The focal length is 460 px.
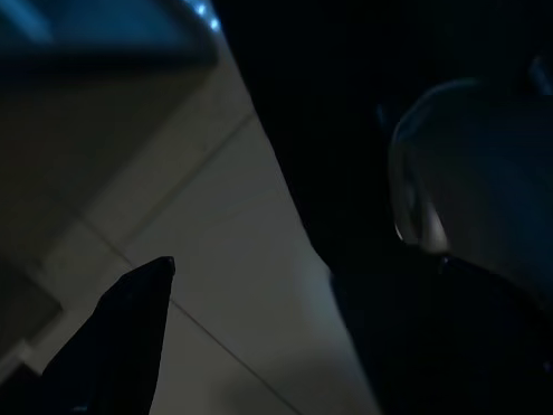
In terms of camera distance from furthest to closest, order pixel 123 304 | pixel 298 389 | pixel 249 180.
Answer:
pixel 298 389
pixel 249 180
pixel 123 304

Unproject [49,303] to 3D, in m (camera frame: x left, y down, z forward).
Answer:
(0.389, 0.165, 0.779)

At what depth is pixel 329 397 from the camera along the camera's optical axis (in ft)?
2.595

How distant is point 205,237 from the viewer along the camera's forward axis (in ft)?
2.252

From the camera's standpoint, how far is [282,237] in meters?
0.676

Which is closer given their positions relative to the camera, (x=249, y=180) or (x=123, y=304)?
(x=123, y=304)

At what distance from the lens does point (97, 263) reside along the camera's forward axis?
0.728 meters

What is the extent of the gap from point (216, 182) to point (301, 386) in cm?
39.2

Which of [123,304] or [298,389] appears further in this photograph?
[298,389]

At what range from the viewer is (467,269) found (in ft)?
0.322

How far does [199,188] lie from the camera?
658mm

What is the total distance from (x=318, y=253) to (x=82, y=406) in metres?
0.622

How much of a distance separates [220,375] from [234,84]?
48.9 centimetres

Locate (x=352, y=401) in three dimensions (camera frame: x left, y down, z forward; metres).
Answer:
(-0.134, 0.340, 0.792)

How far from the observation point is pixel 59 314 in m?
0.782

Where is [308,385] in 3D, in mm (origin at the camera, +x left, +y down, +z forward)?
(-57, 309, 783)

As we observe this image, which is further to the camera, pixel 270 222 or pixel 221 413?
pixel 221 413

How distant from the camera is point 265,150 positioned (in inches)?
24.86

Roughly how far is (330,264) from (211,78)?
31.5 cm

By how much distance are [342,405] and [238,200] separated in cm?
42.1

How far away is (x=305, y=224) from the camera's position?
66.4 cm

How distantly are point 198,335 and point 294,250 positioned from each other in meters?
0.228

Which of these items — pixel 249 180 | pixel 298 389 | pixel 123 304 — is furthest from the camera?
pixel 298 389
